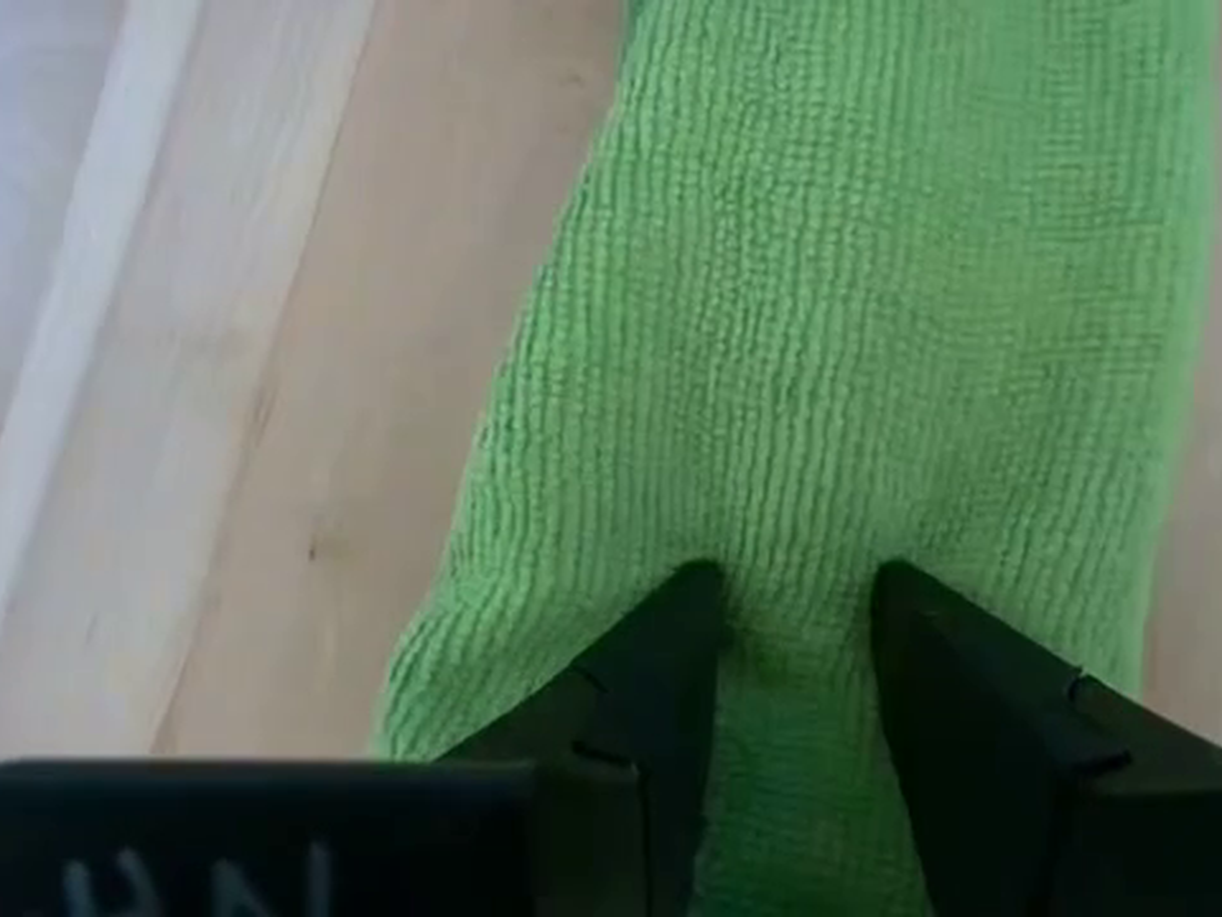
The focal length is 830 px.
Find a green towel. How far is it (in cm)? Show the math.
Position in the image: (849, 368)
Endpoints: (530, 300), (1157, 528)
Apparent span = √((1157 − 530)² + (528 − 300)²) = 667 px
Actual span ≈ 8.4 cm
Depth = focal length × actual span ÷ apparent span = 830 × 8.4 ÷ 667 = 10.5 cm
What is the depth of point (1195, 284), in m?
0.11
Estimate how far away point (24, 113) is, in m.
0.14
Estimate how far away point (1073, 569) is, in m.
0.10
